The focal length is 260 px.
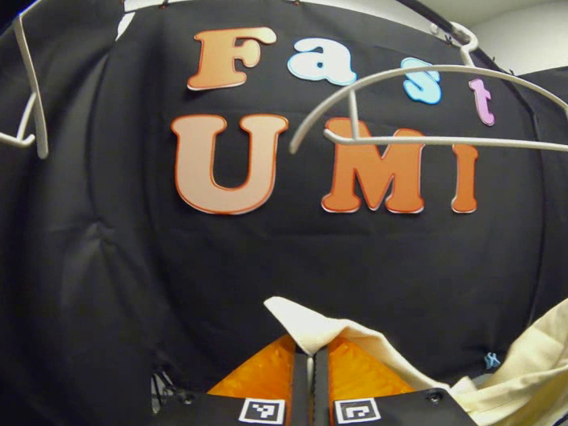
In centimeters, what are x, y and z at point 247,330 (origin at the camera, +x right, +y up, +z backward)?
(-13.2, -45.4, -79.0)

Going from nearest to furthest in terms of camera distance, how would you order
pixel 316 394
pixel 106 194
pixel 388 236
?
1. pixel 316 394
2. pixel 106 194
3. pixel 388 236

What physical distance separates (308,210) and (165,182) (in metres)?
0.444

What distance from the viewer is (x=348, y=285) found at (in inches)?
31.31

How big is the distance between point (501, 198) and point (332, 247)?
79.4 cm

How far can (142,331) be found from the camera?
0.661 metres

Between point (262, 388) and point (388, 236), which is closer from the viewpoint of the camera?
point (262, 388)

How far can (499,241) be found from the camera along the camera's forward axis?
82.3 centimetres

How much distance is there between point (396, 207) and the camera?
2.506 ft

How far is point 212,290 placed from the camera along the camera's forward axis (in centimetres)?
77.6

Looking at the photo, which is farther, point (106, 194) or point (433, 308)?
point (433, 308)

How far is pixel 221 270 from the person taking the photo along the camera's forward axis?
76.8 cm

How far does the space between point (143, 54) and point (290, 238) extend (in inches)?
35.07

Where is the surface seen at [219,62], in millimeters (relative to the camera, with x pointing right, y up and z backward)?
(-211, 520, -646)

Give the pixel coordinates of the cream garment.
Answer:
(551, 360)

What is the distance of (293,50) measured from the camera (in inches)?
26.12

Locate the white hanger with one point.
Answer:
(447,108)

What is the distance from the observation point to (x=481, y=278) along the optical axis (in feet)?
2.748

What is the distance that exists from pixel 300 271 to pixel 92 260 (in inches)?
25.20
